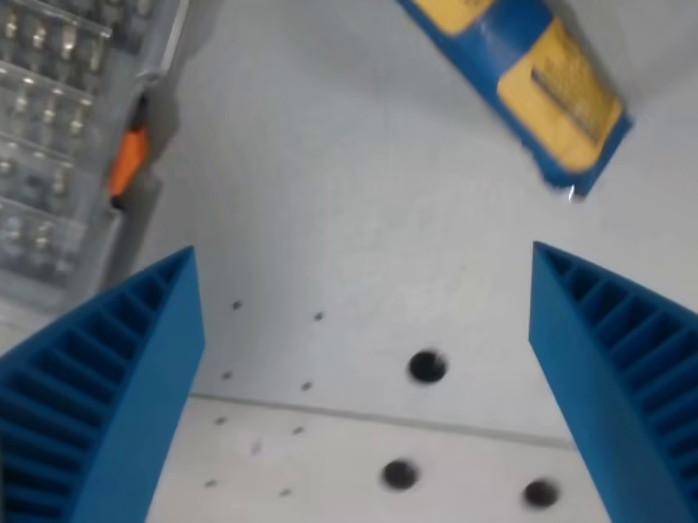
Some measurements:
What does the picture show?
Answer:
Two blue ribbed gripper fingers reach over a pale grey surface with holes in it, with a clear compartment case of small metallic parts at upper left and a blue and yellow object at upper right.
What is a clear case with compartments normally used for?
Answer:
It is used to store and sort small parts.
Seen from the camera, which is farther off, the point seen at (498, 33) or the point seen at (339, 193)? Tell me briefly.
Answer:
the point seen at (339, 193)
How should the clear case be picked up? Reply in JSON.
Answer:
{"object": "clear plastic case", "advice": "Keep it level and grip it firmly by its sides, making sure it is closed so the small parts inside don't spill."}
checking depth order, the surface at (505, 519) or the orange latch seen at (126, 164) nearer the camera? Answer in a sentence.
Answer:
The orange latch seen at (126, 164) is the nearer one.
